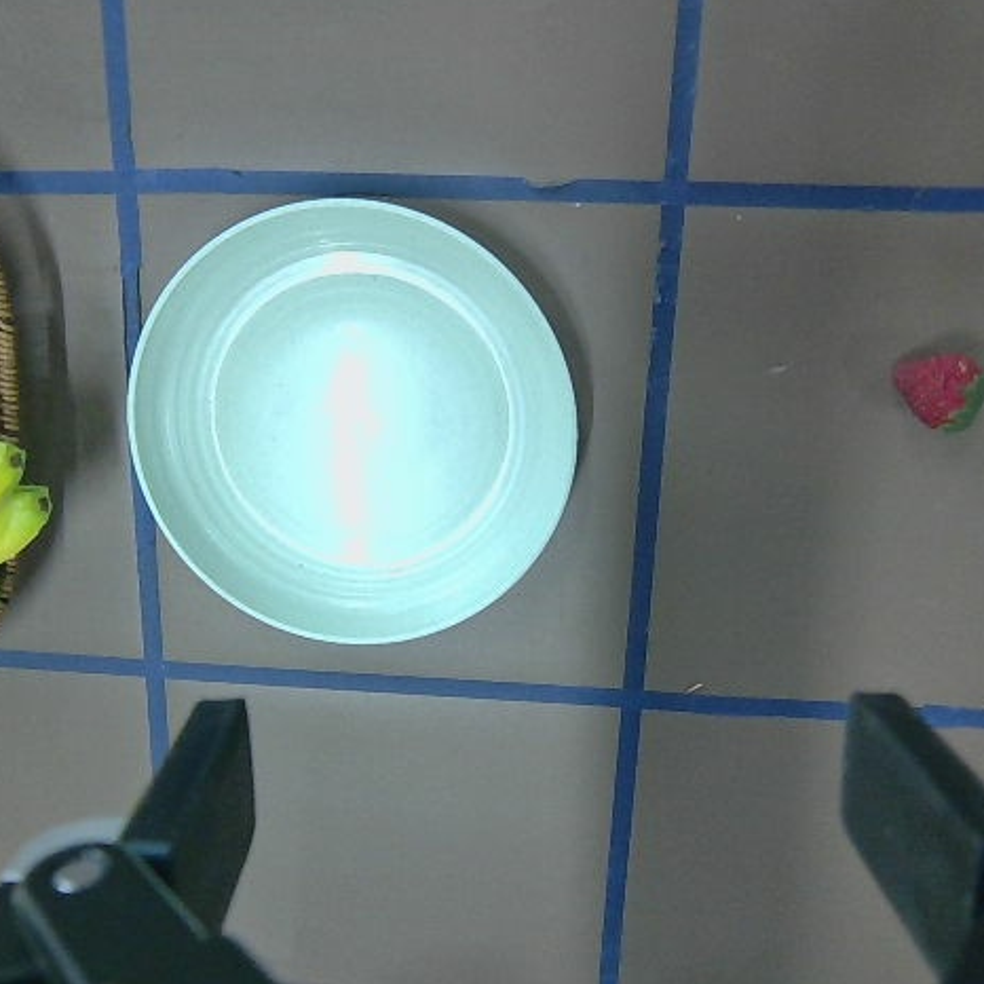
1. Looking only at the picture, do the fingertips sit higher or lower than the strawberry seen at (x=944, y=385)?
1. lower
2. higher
1
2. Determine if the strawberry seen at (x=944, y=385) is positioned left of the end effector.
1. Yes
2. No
2
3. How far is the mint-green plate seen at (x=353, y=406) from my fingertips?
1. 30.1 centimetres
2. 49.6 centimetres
1
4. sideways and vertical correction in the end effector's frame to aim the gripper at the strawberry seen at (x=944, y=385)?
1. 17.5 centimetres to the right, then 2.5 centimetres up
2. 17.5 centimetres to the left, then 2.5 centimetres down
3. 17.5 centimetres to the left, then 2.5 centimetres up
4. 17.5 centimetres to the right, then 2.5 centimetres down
1
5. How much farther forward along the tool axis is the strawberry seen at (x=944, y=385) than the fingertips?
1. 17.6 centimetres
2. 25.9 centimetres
2
